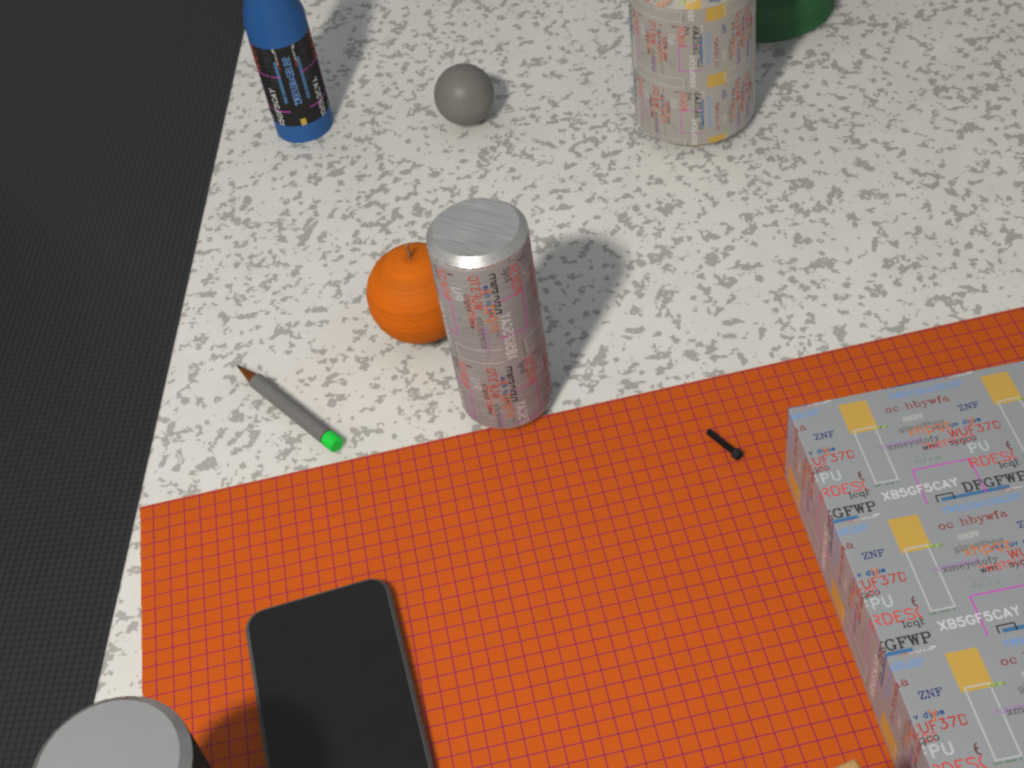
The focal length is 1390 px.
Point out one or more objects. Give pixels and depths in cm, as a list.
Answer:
- pen [293,410]: 81.4 cm
- can [491,311]: 72.0 cm

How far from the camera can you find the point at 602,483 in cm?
76.0

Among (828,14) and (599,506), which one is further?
(828,14)

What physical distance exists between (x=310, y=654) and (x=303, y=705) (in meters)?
0.029

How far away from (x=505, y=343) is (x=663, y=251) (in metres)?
0.183

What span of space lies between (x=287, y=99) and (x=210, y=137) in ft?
4.630

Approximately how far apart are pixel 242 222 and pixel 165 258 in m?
1.235

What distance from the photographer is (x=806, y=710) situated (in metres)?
0.657

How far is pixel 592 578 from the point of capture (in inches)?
28.36

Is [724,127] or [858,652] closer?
[858,652]

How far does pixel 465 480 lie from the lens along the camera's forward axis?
2.537ft

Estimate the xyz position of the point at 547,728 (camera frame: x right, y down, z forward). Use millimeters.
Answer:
(17, 165, 667)

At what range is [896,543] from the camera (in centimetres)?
64.4

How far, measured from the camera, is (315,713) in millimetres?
678

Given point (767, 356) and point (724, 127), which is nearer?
point (767, 356)

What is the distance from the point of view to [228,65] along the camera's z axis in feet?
8.065

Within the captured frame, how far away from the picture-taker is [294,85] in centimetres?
96.4

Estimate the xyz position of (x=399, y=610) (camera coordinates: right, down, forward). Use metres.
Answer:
(-0.058, 0.117, 0.721)
